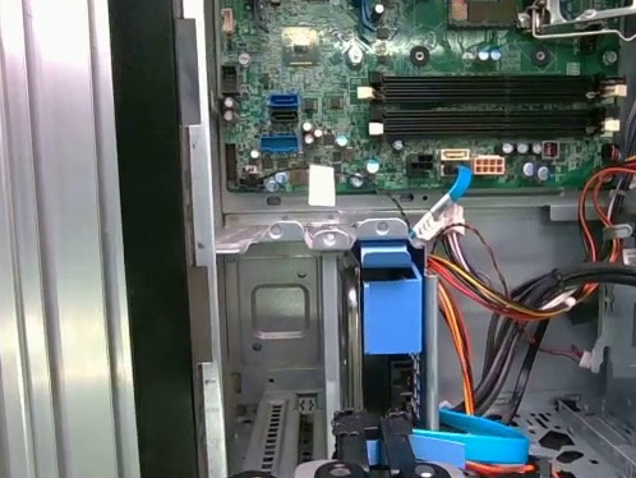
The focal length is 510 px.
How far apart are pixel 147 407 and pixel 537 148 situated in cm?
26.6

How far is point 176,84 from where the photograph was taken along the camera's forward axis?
0.158 m

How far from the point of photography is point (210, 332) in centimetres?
17.0

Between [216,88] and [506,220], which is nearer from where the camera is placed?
[216,88]

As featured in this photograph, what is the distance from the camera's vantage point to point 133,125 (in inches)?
6.17

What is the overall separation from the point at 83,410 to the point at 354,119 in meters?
0.269

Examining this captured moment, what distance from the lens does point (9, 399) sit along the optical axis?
349mm

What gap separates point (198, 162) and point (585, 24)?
273 millimetres

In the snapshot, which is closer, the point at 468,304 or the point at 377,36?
the point at 377,36

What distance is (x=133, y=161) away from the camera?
15.8 centimetres

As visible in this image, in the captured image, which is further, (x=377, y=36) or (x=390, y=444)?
(x=377, y=36)

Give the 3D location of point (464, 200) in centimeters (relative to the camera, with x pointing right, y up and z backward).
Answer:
(9.8, 2.6, -33.4)

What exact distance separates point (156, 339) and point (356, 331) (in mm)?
71

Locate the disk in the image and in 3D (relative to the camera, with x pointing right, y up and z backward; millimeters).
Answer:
[390,308], at (26, -25, -180)

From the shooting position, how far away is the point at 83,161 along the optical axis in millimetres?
337

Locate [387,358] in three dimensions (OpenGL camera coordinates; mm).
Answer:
(26, -45, -187)

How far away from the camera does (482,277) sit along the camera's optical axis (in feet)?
1.021

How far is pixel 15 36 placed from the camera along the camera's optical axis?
0.328 metres
